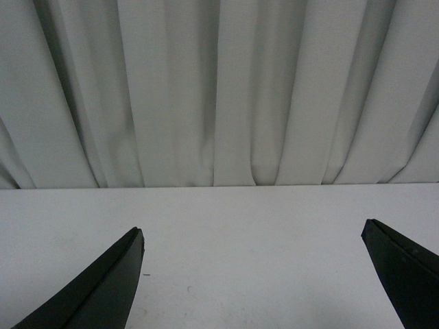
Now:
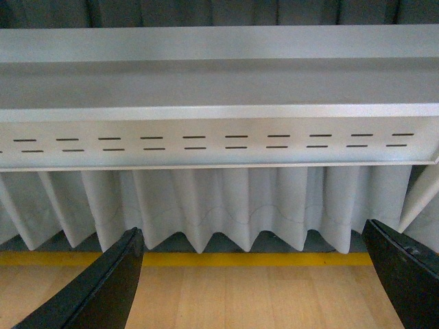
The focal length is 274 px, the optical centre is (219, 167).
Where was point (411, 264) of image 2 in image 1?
on the gripper
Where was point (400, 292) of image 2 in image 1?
on the gripper
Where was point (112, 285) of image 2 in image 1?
on the gripper
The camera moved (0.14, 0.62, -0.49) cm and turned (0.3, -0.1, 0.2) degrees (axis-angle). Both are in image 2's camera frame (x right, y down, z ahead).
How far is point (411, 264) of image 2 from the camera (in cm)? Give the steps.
Match in image 1: it moves with the camera, so can't triangulate
Depth by eye ≈ 7.6 cm
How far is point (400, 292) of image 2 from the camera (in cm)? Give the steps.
Match in image 1: it moves with the camera, so can't triangulate
Depth by eye ≈ 8.2 cm
